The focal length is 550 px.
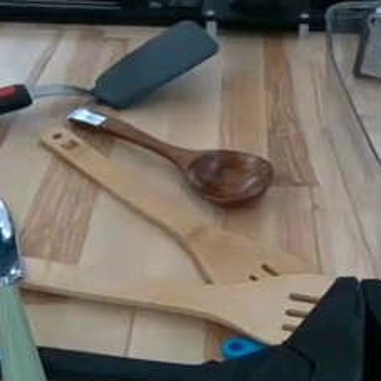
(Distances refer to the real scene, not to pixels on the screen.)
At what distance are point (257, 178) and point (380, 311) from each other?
1.106 ft

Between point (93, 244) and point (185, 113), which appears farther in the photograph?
point (185, 113)

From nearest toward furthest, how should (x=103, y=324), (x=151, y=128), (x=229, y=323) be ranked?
1. (x=229, y=323)
2. (x=103, y=324)
3. (x=151, y=128)

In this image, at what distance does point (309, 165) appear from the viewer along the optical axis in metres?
0.455

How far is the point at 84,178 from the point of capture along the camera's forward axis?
0.458 metres

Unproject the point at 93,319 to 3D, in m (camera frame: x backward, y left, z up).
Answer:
(-0.352, 0.057, -0.079)

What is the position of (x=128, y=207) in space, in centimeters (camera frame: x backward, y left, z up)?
(-42.9, 4.4, -1.3)

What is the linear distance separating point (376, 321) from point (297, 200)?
0.347 metres

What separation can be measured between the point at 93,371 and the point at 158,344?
0.046 meters

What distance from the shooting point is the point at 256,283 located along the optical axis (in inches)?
13.60

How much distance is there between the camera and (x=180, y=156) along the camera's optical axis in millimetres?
455

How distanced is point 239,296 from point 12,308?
0.129 meters

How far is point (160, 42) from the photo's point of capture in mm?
557

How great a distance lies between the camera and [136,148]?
1.594 ft

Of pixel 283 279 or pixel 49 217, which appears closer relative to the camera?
pixel 283 279

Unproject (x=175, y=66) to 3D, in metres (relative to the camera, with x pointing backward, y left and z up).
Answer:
(-0.532, 0.011, 0.116)

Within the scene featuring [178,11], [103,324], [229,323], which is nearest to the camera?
[229,323]

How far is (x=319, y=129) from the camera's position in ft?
1.623

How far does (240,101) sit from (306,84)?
77mm

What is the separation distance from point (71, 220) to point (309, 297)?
18.6cm

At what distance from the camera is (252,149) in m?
0.476

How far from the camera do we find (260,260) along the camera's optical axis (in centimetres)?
37.0

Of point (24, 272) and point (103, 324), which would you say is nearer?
point (103, 324)
